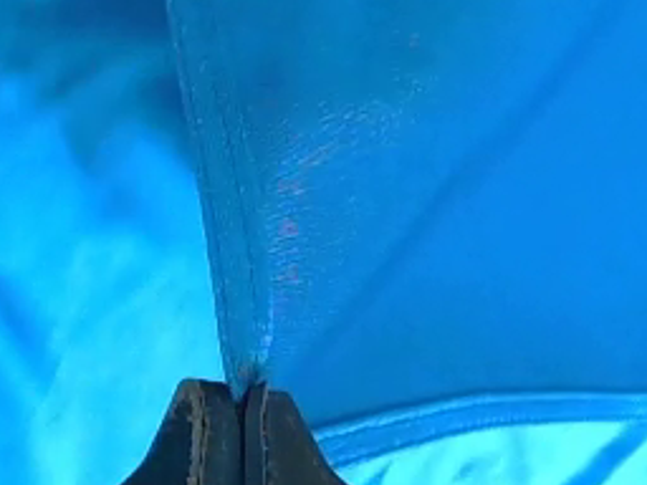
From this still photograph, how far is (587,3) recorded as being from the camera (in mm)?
317

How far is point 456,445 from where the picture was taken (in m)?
0.360

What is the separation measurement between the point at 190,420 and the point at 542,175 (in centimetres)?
22.6

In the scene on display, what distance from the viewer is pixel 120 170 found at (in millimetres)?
255

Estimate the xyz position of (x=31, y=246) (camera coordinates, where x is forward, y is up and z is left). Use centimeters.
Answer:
(25.0, -0.1, 7.5)

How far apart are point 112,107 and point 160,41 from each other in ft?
0.067

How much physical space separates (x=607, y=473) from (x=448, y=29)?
0.217m

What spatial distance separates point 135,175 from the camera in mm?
258

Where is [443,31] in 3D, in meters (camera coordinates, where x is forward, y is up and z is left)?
(0.291, 0.061, -0.034)

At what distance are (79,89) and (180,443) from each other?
15.1 centimetres

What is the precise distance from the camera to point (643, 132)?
347mm

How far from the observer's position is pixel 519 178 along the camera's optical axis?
1.048 ft

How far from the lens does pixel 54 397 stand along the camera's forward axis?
0.874ft

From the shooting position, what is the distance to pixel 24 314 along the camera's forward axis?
0.254 meters

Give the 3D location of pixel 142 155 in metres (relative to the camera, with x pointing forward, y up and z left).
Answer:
(0.257, 0.023, 0.047)

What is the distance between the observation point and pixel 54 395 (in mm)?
266
